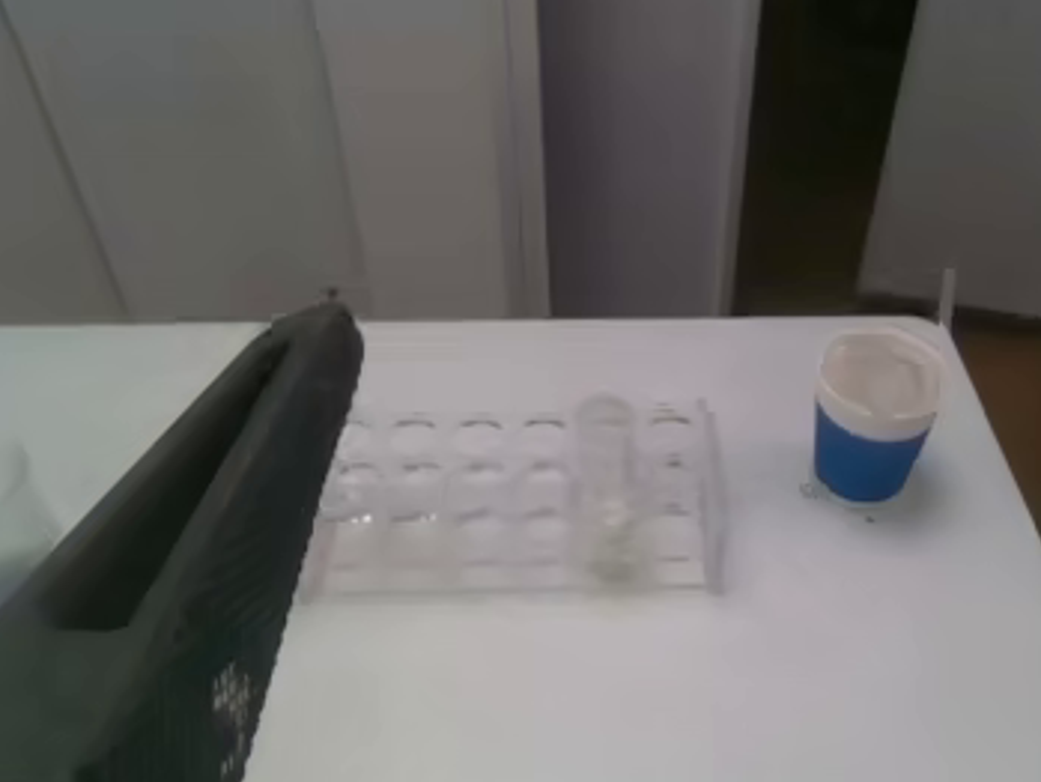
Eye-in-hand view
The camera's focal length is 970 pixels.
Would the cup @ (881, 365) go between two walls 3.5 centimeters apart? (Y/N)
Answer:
N
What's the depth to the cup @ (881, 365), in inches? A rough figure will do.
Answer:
23 inches
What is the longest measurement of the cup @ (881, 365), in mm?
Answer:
106 millimeters
